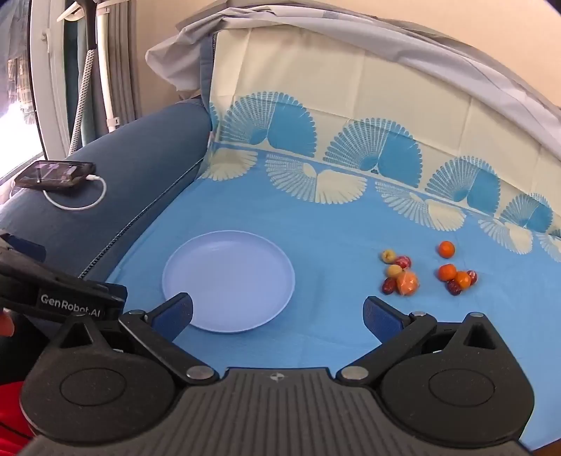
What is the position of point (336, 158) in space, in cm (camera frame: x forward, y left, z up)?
(67.0, -15.4, 20.6)

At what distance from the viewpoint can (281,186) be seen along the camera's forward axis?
628 mm

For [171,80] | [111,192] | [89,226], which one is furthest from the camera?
[171,80]

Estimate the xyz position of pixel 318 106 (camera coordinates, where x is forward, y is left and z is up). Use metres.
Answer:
(0.616, -0.101, 0.332)

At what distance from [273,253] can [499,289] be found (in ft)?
1.612

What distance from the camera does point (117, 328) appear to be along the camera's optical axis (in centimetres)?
7.6

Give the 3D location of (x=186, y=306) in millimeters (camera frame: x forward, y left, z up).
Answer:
(116, 44, -34)

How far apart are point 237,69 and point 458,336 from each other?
2.433 ft

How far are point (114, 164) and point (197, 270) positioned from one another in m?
0.239

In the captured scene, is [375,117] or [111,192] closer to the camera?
[111,192]

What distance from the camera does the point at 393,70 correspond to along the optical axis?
528mm

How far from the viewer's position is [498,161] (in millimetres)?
549

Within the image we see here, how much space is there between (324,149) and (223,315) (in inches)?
19.97

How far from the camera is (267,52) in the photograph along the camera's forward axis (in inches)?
22.45

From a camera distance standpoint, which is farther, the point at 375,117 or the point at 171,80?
the point at 171,80

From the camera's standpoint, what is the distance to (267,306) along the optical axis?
0.361 metres

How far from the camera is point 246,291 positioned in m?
0.381

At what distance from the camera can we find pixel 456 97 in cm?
51.3

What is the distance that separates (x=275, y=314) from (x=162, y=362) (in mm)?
293

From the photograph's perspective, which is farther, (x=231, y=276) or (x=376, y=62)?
(x=376, y=62)

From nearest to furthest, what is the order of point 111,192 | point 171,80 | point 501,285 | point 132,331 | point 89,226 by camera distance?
point 132,331, point 89,226, point 111,192, point 501,285, point 171,80

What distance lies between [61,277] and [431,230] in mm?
649

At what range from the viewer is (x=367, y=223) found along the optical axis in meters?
0.549
